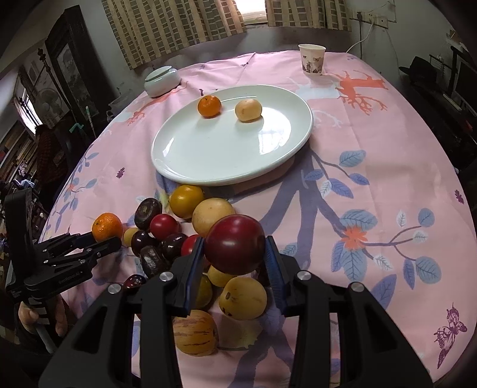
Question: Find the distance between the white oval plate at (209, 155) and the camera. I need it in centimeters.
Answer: about 26.3 centimeters

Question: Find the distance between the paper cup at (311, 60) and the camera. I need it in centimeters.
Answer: about 33.7 centimeters

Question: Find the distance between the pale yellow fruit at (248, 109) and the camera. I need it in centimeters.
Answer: about 27.1 centimeters

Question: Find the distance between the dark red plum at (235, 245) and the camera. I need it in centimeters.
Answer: about 10.2 centimeters

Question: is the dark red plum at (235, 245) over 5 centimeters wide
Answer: no

